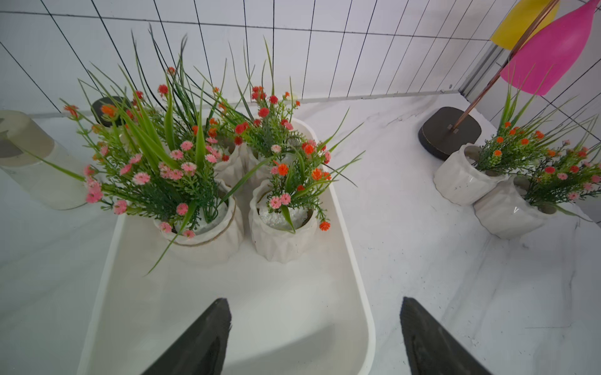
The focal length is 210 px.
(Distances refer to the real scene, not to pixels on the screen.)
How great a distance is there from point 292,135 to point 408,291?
0.266 m

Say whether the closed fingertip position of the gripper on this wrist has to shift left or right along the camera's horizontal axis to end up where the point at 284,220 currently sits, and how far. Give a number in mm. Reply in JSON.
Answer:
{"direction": "left", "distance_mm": 32}

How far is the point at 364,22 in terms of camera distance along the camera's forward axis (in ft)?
1.483

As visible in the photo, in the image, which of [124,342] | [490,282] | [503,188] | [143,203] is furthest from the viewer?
[503,188]

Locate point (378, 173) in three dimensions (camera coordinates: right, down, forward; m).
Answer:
(0.135, -0.028, 0.425)

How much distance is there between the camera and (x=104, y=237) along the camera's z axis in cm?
27.0

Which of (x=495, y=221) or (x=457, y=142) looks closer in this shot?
(x=495, y=221)

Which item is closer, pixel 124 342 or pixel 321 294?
pixel 124 342

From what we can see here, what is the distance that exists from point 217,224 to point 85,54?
36.5 centimetres

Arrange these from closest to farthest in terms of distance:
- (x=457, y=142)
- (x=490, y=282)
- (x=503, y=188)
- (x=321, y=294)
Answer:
1. (x=321, y=294)
2. (x=490, y=282)
3. (x=503, y=188)
4. (x=457, y=142)

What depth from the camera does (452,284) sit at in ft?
1.078

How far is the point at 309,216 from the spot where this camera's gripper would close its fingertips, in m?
0.165

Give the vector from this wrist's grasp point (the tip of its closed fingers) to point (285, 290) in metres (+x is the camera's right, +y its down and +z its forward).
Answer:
(-0.034, 0.075, 0.181)

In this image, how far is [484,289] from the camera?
33.5cm

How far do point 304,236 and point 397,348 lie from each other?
0.180 m

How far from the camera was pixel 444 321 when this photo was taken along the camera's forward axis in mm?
296

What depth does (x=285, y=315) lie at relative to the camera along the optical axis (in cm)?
26.1

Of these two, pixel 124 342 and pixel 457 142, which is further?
pixel 457 142

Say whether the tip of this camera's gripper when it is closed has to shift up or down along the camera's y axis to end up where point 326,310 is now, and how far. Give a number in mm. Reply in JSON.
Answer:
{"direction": "down", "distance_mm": 98}

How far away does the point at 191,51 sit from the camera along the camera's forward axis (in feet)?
1.265

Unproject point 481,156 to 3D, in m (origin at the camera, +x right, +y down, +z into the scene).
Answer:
(0.297, -0.052, 0.367)

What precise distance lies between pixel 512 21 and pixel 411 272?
0.527 m

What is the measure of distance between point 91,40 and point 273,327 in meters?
0.483

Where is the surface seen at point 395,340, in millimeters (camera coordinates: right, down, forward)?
(108, 184, 272)

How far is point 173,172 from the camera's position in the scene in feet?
0.573

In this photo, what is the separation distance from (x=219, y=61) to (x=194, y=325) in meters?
0.462

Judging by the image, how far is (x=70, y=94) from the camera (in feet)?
1.206
